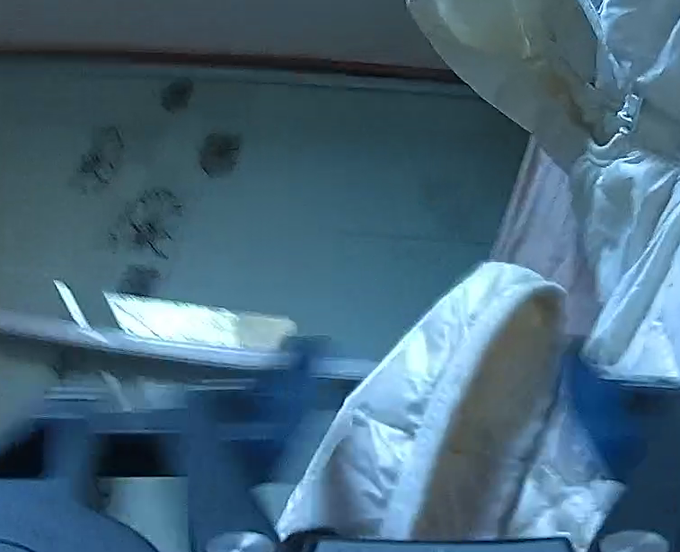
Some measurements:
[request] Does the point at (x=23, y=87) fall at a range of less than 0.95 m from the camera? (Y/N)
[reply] N
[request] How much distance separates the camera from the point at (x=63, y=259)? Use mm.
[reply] 1233 mm
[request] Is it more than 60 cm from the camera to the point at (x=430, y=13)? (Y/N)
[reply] N
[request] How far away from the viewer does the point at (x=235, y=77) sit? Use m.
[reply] 1.554 m
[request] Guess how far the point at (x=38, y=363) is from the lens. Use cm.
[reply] 113.3 cm
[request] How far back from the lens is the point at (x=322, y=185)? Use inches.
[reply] 52.9 in
